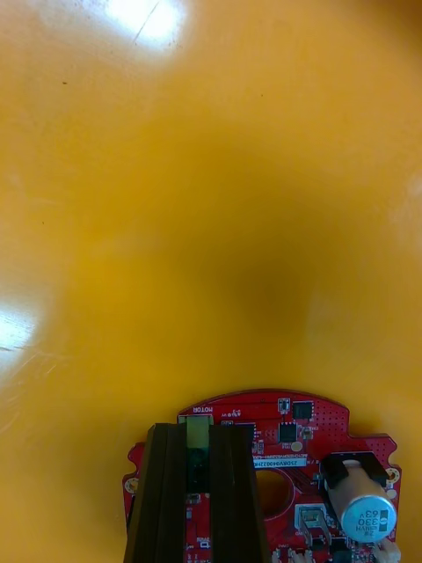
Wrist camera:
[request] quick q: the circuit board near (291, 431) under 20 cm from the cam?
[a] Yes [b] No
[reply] a
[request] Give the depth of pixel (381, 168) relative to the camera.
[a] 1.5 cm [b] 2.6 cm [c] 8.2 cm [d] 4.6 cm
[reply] c
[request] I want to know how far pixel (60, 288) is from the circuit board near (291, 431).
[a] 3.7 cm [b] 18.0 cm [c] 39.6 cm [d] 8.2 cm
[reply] d
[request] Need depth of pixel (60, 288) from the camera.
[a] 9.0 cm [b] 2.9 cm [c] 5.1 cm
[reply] a
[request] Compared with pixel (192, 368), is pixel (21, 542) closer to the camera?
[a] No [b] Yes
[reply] a
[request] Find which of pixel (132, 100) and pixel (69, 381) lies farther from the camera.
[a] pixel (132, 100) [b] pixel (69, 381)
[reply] b
